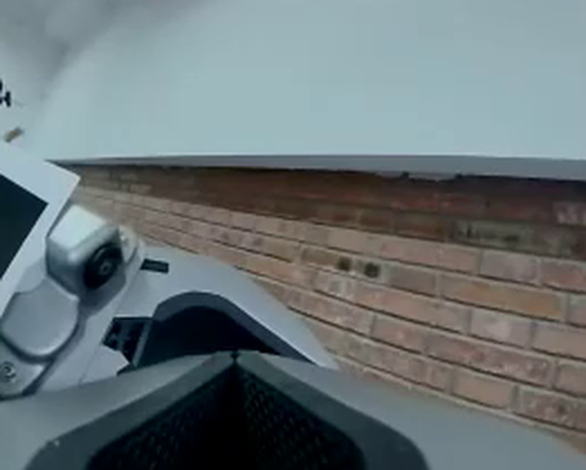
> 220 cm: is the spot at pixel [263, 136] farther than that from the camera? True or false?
false
